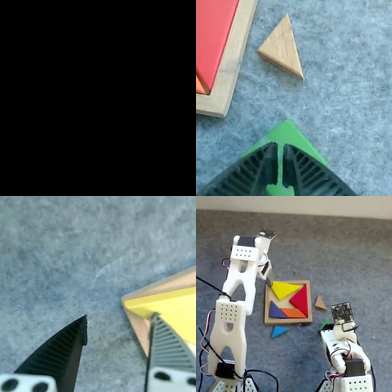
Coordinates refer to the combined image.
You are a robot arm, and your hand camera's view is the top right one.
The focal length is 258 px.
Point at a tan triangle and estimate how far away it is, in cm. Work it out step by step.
Location: (282, 50)
Edge pixels: (259, 55), (296, 46)
Apparent size = √((296 − 259)² + (55 − 46)²) = 38 px
Actual size ≈ 2.3 cm
Depth = focal length × actual size / apparent size = 258 × 2.3 / 38 = 15.6 cm
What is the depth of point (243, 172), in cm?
10.5
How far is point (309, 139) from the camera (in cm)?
15.4
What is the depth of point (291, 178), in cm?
11.2
